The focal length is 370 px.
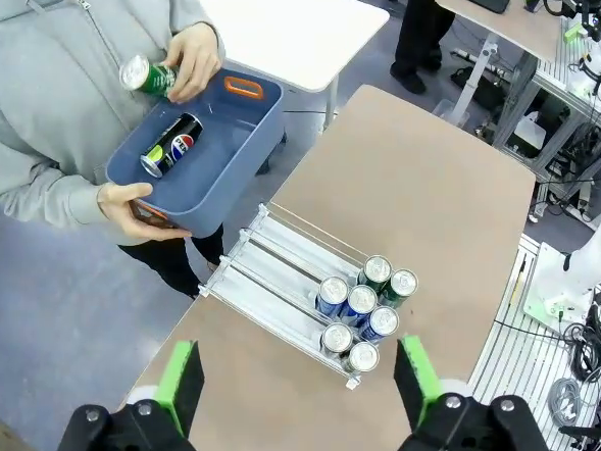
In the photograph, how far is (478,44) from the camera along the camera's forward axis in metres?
2.587

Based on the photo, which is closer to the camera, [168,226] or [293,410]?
[168,226]

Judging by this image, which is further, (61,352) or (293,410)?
(61,352)

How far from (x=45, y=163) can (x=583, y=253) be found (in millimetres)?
1191

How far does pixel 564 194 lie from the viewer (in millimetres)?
1768

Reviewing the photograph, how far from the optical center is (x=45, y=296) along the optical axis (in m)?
1.611

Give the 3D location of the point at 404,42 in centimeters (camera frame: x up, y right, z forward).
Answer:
(112.7, 63.9, 200.6)

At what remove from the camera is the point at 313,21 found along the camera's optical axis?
1.211 meters

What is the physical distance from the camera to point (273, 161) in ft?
6.631

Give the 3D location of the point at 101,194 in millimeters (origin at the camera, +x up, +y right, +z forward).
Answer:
(48, -299, 496)

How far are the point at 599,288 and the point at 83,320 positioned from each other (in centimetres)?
218.8

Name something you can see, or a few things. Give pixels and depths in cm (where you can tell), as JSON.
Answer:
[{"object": "bin", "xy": [239, 137]}, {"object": "dispenser", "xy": [272, 273], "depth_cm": 78.3}, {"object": "dark can", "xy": [170, 145], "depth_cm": 58.0}]

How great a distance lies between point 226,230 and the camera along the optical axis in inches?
72.47

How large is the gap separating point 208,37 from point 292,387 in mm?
665

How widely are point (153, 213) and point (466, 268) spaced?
683mm

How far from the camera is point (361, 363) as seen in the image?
591 mm

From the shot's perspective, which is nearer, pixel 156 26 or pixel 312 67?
pixel 156 26

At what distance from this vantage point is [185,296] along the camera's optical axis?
5.460 ft
